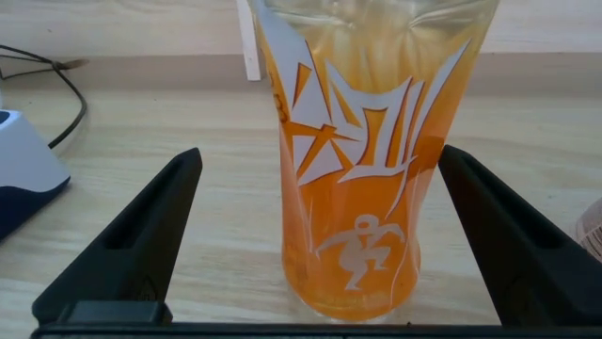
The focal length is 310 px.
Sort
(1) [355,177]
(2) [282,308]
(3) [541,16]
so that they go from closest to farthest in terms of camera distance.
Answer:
1. (1) [355,177]
2. (2) [282,308]
3. (3) [541,16]

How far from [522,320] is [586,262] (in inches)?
0.79

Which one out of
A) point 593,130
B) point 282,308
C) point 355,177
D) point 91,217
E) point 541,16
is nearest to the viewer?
point 355,177

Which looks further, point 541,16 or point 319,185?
point 541,16

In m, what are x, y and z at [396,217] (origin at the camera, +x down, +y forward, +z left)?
(0.017, 0.107, -0.034)

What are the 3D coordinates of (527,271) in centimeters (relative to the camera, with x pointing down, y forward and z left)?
(2.4, 7.3, -5.5)

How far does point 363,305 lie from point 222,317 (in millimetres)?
79

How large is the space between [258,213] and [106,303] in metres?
0.161

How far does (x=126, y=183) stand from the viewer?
0.851ft

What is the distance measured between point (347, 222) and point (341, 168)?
0.079 feet

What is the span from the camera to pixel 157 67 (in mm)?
473

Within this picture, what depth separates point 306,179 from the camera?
0.322 ft

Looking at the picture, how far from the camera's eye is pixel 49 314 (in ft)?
0.201

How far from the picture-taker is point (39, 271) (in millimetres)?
196

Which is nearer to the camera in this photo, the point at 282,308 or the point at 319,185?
the point at 319,185

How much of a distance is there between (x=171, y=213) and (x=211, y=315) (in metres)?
0.100

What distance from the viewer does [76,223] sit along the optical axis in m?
0.227

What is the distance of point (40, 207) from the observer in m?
0.239

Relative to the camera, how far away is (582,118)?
11.36 inches

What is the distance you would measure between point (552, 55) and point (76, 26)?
2.377ft

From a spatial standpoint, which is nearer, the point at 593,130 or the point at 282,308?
the point at 282,308

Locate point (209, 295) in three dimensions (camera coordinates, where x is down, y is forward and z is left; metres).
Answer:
(0.072, 0.177, 0.051)

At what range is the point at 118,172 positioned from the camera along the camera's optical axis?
0.272 meters
